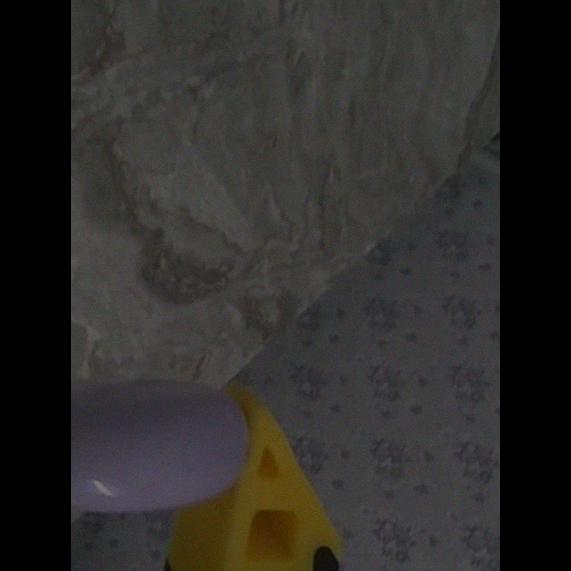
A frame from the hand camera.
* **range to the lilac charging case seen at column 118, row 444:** 113 millimeters.
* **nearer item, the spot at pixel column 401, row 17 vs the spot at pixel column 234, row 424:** The spot at pixel column 234, row 424.
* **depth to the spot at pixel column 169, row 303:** 624 millimeters.
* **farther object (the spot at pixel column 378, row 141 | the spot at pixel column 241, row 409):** The spot at pixel column 378, row 141.
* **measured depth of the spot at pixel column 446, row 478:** 719 millimeters.
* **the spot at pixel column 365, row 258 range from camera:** 881 millimeters.
